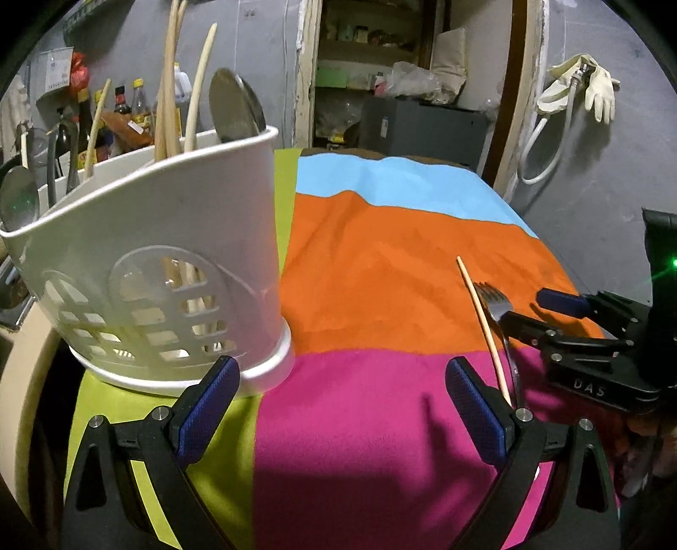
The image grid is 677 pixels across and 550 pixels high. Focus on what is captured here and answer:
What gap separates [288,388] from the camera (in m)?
0.14

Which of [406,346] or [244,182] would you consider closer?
[244,182]

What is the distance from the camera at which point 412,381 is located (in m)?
0.15

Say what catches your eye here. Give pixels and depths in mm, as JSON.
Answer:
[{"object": "white utensil holder", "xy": [169, 254], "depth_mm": 68}, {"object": "cloth", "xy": [381, 262], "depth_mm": 222}]

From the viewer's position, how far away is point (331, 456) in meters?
0.11

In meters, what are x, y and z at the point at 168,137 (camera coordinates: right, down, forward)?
(-0.080, -0.069, 0.086)

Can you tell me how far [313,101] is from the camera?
582 millimetres

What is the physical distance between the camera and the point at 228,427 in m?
0.12

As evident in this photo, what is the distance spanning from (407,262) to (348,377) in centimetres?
12.3

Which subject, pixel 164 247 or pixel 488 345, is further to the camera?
pixel 488 345

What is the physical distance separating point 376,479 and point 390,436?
26 millimetres

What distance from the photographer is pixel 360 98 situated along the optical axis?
148.9 cm

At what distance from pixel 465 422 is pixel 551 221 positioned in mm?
931

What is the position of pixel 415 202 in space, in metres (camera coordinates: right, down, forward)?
(0.096, -0.106, 0.309)

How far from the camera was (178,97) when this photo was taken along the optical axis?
411 millimetres

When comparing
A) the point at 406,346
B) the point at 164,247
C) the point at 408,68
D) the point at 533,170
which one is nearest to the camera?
the point at 164,247

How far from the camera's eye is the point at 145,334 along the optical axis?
0.09 m

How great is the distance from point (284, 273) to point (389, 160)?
309mm
